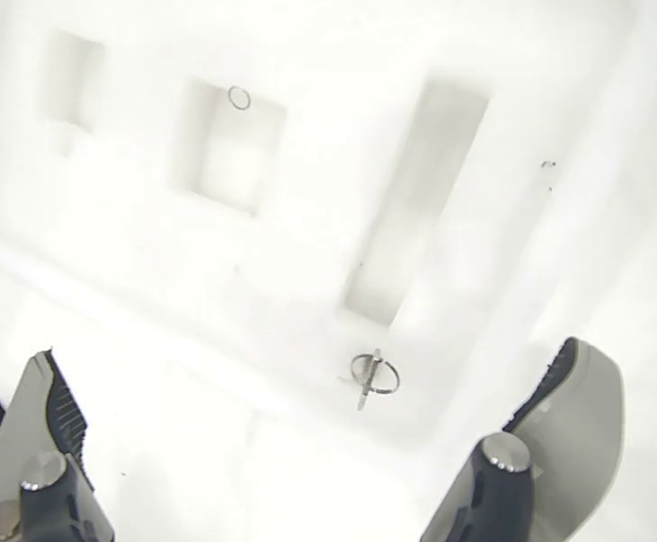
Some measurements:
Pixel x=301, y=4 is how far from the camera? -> The depth is 18.1 centimetres.
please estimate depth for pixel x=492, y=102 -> Close to 16.5 centimetres.
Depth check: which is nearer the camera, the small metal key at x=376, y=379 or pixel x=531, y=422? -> Should be pixel x=531, y=422.
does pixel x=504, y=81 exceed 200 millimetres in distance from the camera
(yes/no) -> No
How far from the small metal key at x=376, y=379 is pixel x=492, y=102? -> Somewhere around 11.6 centimetres.
